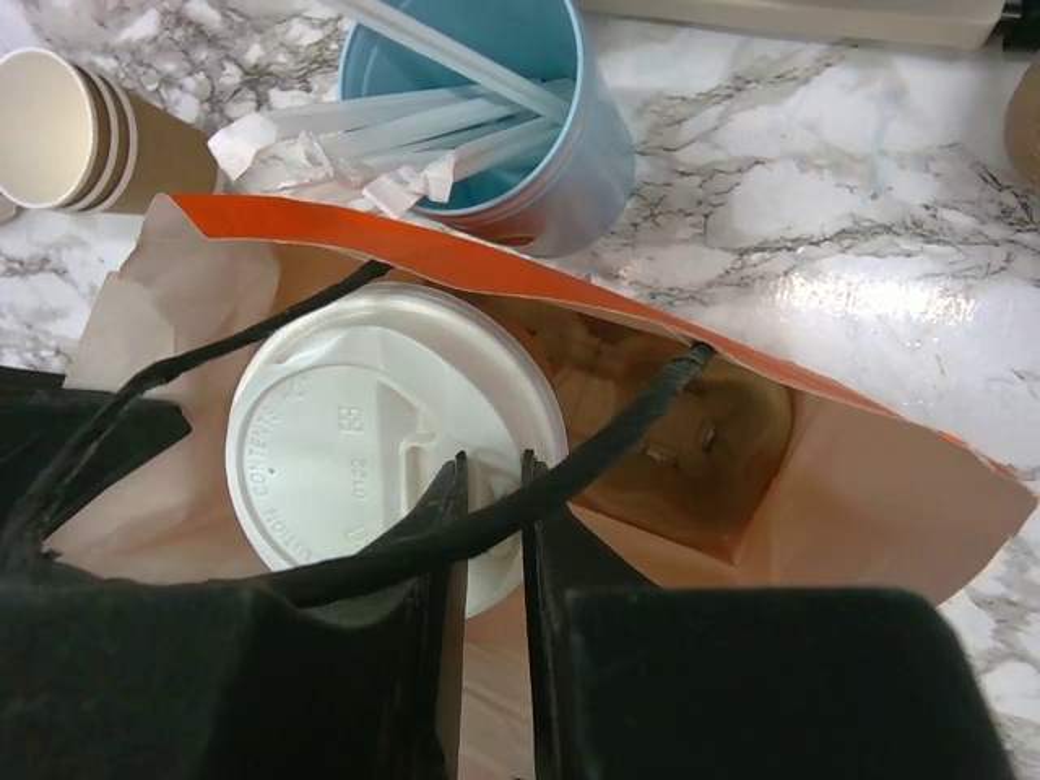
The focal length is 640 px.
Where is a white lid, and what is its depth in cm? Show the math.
Position in the image: (366, 394)
Endpoints: (227, 469), (529, 357)
Size in the image = √((529 - 227)² + (469 - 357)²) = 322 px
True size ≈ 8.2 cm
Depth = focal length · true size / size in the image = 640 · 8.2 / 322 = 16.3 cm
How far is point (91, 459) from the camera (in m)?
0.175
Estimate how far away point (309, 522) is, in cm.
16.1
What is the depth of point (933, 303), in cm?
34.5
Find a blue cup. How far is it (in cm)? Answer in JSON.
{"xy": [546, 207], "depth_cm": 27.8}
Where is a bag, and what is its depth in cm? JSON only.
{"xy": [771, 454], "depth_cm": 32.8}
